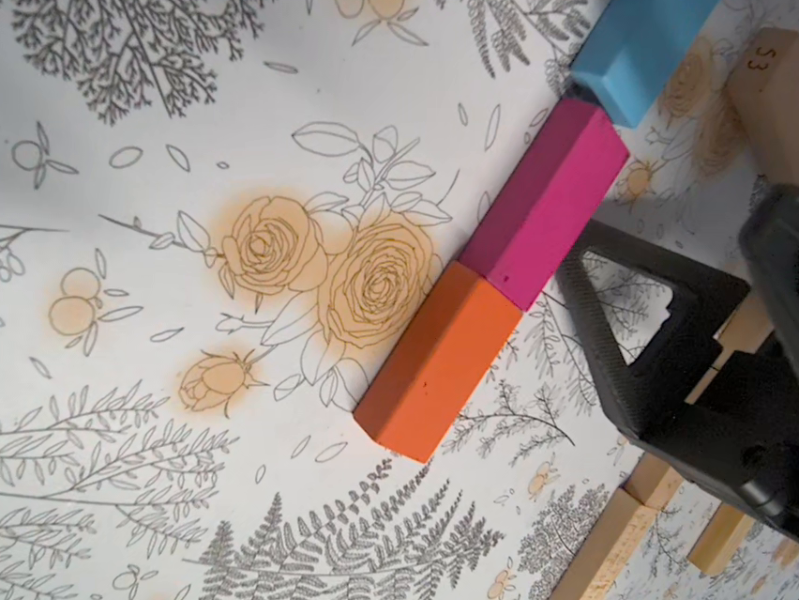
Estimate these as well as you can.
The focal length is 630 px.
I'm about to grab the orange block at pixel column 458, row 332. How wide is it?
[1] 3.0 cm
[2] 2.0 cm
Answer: [1] 3.0 cm
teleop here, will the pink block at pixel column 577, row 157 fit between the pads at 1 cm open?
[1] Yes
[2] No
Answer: [2] No
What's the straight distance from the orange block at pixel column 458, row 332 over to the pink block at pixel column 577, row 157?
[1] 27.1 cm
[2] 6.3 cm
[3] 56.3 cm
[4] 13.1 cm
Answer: [2] 6.3 cm
